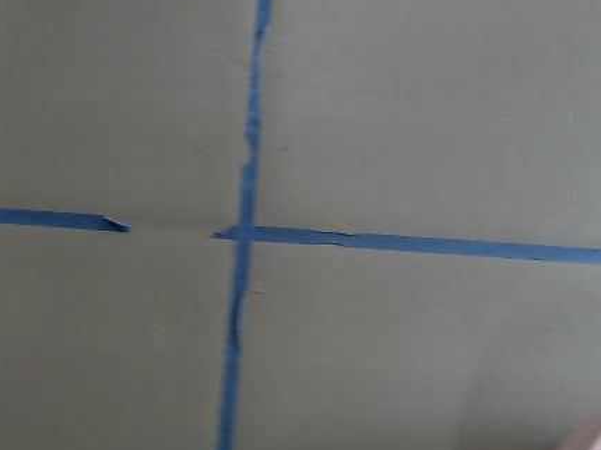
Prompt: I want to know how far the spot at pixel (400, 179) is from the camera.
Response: 43.5 cm

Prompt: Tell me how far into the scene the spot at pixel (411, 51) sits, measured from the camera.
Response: 45.3 cm

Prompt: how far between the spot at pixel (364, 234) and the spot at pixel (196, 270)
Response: 11.1 cm

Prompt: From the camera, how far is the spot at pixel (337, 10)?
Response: 45.2 cm

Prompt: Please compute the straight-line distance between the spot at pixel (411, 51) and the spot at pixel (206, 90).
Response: 14.2 cm

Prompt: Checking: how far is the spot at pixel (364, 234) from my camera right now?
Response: 42.6 cm

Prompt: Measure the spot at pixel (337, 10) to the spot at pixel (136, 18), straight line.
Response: 13.6 cm

